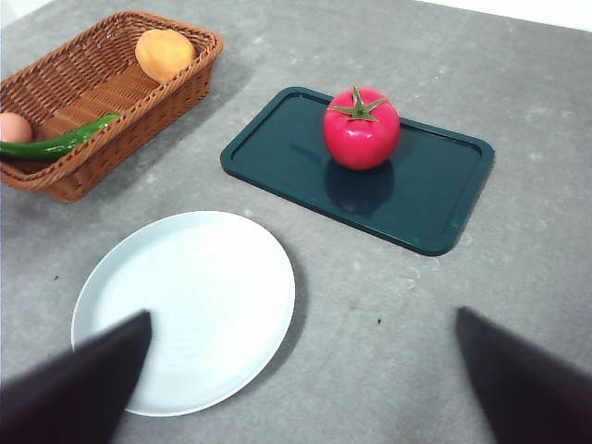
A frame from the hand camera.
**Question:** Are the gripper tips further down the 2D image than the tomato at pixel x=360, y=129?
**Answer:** Yes.

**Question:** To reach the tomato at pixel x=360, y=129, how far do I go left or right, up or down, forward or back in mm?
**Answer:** 54 mm to the right; 9 mm up; 296 mm forward.

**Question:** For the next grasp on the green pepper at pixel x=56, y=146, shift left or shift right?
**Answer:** Left.

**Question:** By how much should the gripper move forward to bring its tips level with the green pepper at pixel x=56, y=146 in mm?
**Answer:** 346 mm.

